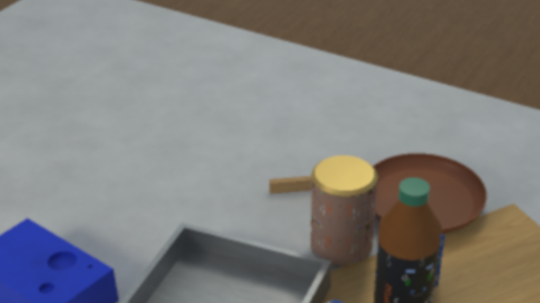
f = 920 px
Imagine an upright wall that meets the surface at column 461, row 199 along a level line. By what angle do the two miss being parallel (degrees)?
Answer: 90 degrees
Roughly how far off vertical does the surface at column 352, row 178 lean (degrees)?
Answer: 90 degrees
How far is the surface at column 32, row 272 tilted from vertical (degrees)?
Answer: 90 degrees
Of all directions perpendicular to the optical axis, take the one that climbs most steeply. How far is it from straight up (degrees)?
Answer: 35 degrees
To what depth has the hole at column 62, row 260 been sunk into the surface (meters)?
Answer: 0.008m
